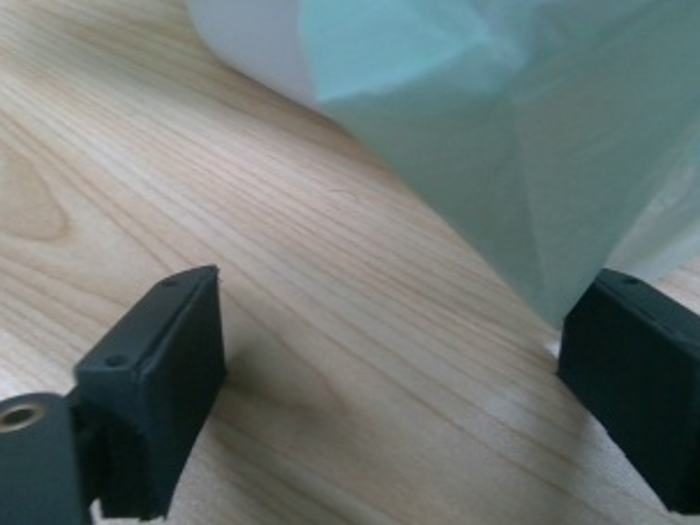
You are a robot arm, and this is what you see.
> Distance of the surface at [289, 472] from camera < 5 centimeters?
No
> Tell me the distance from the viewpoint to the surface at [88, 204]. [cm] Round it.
13 centimeters
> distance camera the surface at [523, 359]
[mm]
106 millimeters
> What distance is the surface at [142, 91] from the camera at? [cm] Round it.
15 centimeters
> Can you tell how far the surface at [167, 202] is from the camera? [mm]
127 millimeters
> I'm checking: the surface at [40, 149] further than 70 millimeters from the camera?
Yes
